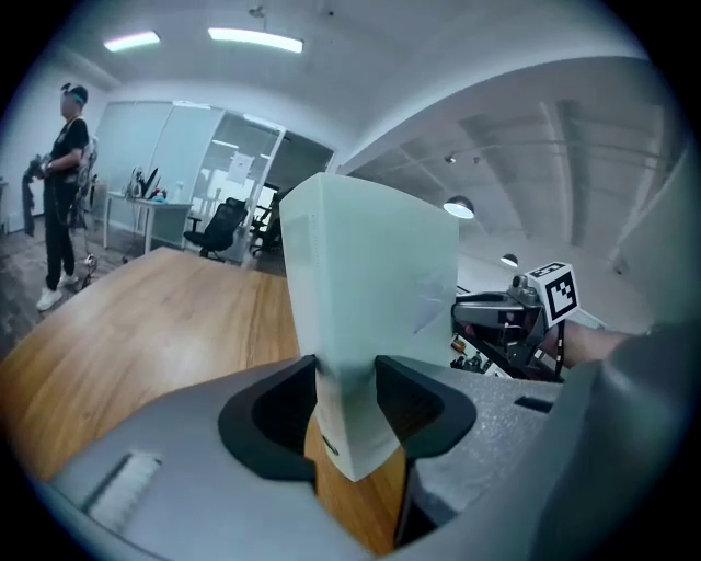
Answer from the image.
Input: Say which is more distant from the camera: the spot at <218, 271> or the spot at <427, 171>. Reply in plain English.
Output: Looking at the spot at <218, 271> and the spot at <427, 171>, the one further back is the spot at <427, 171>.
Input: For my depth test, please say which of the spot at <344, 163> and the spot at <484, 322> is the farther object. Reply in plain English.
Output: Comparing the spot at <344, 163> with the spot at <484, 322>, the object at greater depth is the spot at <344, 163>.
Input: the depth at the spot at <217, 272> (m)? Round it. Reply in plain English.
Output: The distance between the camera and the spot at <217, 272> comes out to 0.6 m.
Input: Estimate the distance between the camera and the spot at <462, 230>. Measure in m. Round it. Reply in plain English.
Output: The spot at <462, 230> sits 5.8 m from the camera.
